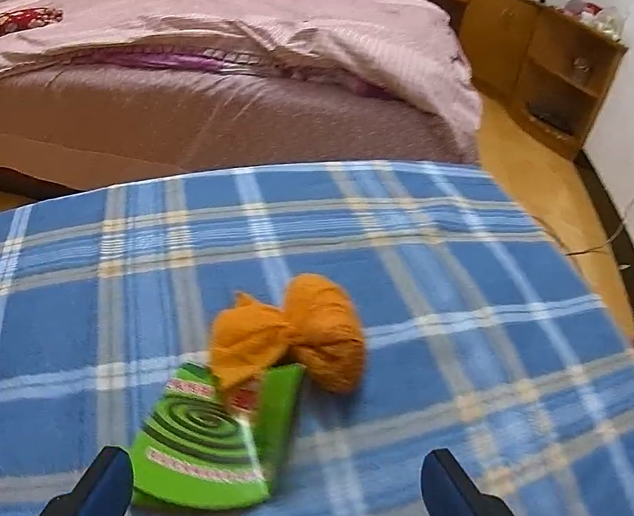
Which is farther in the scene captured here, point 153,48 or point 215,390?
point 153,48

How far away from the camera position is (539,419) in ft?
0.566

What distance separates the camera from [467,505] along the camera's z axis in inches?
3.12

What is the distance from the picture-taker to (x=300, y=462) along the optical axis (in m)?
0.143

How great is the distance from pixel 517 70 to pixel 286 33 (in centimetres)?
228.3

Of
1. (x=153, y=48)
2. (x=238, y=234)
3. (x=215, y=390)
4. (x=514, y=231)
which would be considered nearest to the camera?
(x=215, y=390)

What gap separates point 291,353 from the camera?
0.160 metres

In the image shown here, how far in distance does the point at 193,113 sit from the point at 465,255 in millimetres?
658

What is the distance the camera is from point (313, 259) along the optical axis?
227 mm

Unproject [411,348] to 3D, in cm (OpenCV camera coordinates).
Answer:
(4.5, 4.1, 19.2)

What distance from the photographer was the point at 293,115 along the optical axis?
0.719 meters

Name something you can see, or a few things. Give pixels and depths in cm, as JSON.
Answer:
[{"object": "blue plaid blanket", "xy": [12, 325], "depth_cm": 16.5}, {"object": "pink-quilted bed", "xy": [177, 44], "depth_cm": 75.3}]

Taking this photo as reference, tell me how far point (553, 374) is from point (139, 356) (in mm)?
207

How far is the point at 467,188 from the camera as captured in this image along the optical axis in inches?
12.64

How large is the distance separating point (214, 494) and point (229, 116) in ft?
2.367

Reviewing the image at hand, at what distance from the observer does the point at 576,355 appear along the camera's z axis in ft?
0.684

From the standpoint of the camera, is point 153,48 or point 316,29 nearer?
point 316,29

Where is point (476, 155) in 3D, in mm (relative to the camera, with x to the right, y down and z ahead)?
(288, -195, 717)
